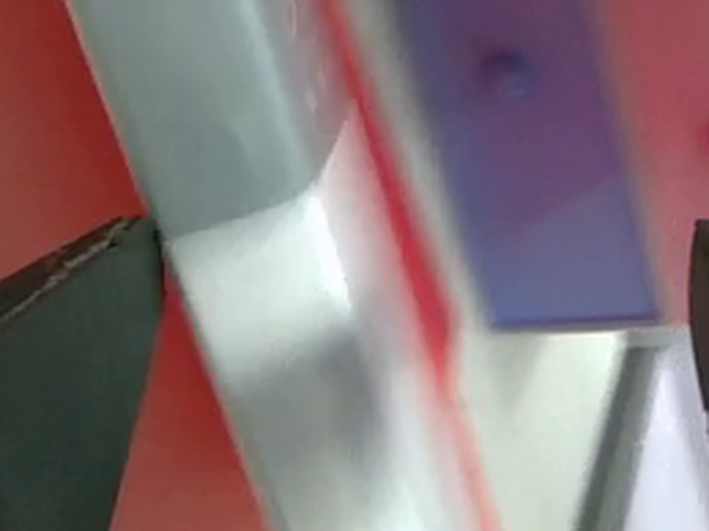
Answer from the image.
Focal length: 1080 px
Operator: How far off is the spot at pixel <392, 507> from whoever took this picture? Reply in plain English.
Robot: From where the picture was taken, the spot at pixel <392, 507> is about 181 mm away.
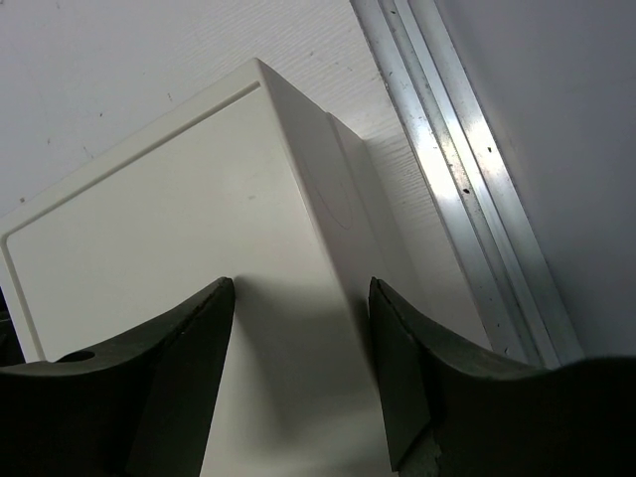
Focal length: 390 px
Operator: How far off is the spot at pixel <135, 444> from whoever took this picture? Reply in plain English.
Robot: From where the picture was taken, the spot at pixel <135, 444> is about 70 mm away.
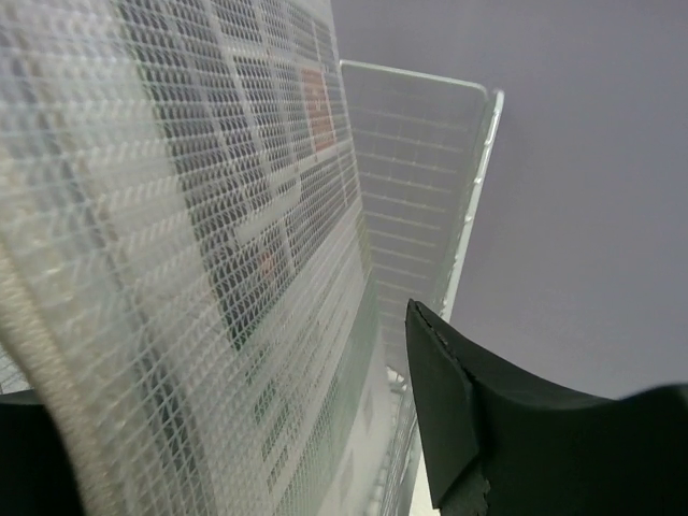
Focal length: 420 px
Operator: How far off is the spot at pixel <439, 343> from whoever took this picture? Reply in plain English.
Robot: From where the picture was taken, the spot at pixel <439, 343> is about 105 mm away.
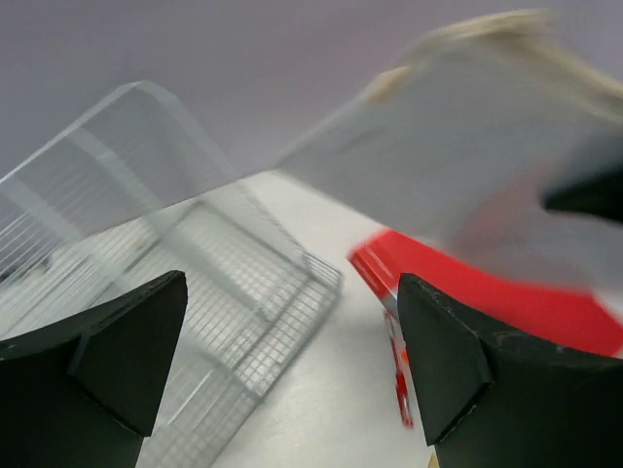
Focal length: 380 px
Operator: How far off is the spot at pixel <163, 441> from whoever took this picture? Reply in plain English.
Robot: From where the picture was taken, the spot at pixel <163, 441> is about 481 mm away.
